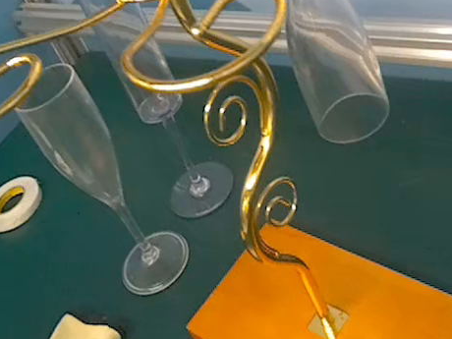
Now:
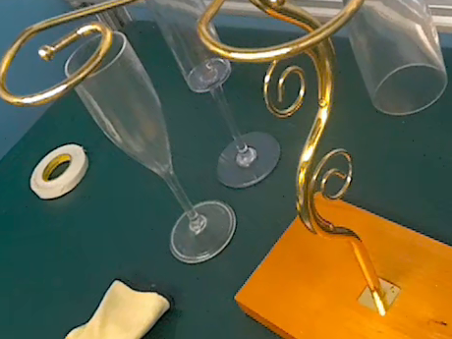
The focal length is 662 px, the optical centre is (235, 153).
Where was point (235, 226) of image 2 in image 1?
[187, 256]
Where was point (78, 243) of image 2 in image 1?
[29, 277]
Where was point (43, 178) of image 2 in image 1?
out of view
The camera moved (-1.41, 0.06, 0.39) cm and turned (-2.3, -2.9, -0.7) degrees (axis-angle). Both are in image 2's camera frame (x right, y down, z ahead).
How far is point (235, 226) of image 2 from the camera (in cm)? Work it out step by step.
Same point in image 1: (187, 256)
Lens distortion: small, but non-square pixels can throw off triangulation
Depth by eye: about 63.7 cm
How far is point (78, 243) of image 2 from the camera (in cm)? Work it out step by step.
Same point in image 1: (29, 277)
Lens distortion: small, but non-square pixels can throw off triangulation
Depth by eye: about 71.6 cm
